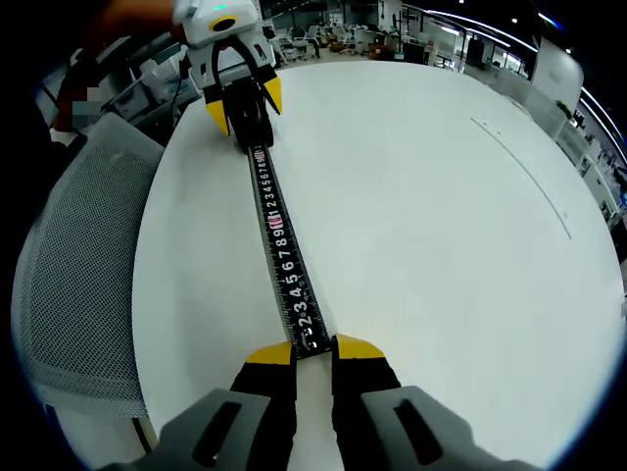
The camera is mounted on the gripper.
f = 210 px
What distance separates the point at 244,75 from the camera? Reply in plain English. From where the picture was taken, the point at 244,75 is about 72.6 centimetres away.
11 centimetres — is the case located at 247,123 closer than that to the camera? Nope.
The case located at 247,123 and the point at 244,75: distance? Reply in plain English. As the crow flies, the case located at 247,123 to the point at 244,75 is 91.7 centimetres.
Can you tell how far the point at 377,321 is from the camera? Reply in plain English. The point at 377,321 lies at roughly 13.0 centimetres from the camera.
